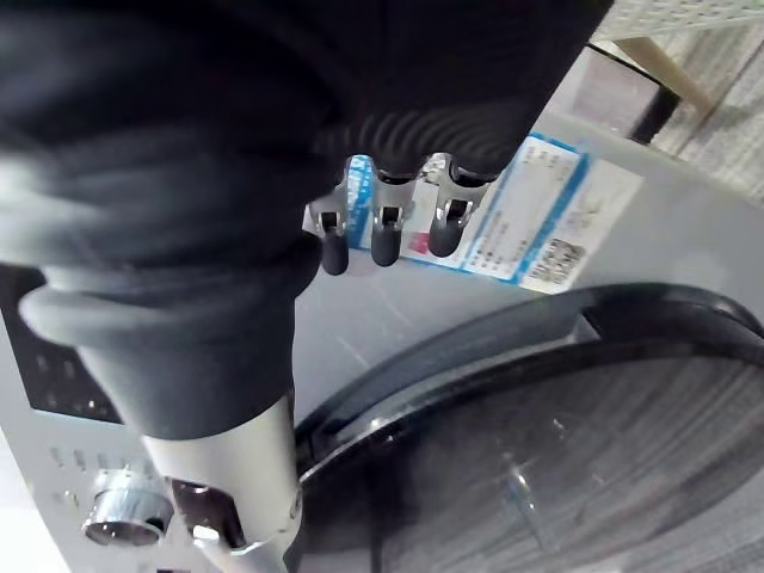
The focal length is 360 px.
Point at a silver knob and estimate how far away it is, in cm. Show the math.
Position in the image: (119, 521)
Edges: (94, 501), (170, 521)
Size in the image = sqrt((170 - 94)^2 + (521 - 501)^2) = 79 px
Real size: about 4.8 cm
Distance = focal length * real size / size in the image = 360 * 4.8 / 79 = 21.9 cm
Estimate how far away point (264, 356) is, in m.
0.06
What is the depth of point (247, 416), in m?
0.07
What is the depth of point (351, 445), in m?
0.19
